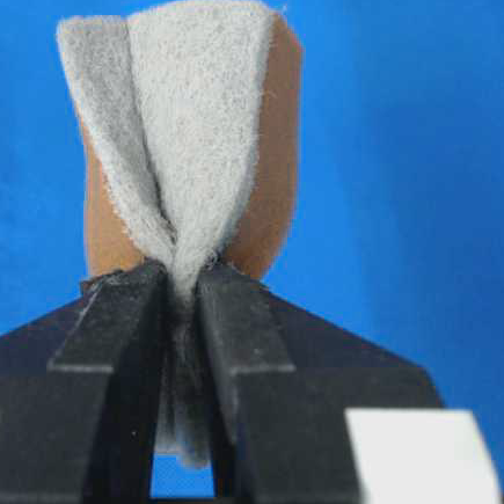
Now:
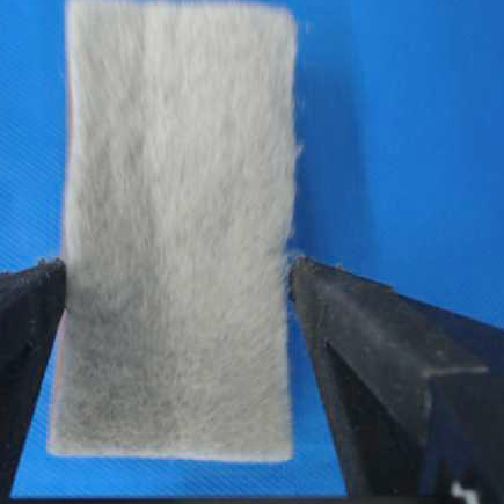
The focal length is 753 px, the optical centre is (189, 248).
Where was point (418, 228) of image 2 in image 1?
[434, 367]
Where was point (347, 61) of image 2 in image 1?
[382, 254]
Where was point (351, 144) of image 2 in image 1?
[386, 308]
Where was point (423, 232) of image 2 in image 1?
[437, 370]
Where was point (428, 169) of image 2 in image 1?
[439, 327]
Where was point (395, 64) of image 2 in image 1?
[415, 257]
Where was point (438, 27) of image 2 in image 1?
[443, 234]
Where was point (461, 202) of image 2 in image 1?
[463, 350]
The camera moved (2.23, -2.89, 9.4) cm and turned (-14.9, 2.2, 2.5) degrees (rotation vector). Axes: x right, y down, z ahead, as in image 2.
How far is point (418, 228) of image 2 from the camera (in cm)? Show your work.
Match in image 1: (434, 367)
Lens distortion: small
With the camera's turn undone = (434, 367) rotated by (14.9, -2.2, -2.5) degrees = (402, 160)
Parallax in y = 160 - 228 = -68 px
Pixels from centre = 160 - 248 = -88 px
Depth = (focal length * move down - pixels from centre * move ahead) / parallax = (753 * (-2.89) - (-88) * 9.4) / (-68) = (-2176.17 - (-827.2)) / (-68) = -1348.97 / (-68) = 19.8 cm
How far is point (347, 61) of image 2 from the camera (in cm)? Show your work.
Match in image 1: (382, 254)
Lens distortion: small
With the camera's turn undone = (382, 254) rotated by (14.9, -2.2, -2.5) degrees = (353, 47)
Parallax in y = 47 - 61 = -14 px
Pixels from centre = 47 - 248 = -201 px
Depth = (focal length * move down - pixels from centre * move ahead) / parallax = (753 * (-2.89) - (-201) * 9.4) / (-14) = (-2176.17 - (-1889.4)) / (-14) = -286.77 / (-14) = 20.5 cm
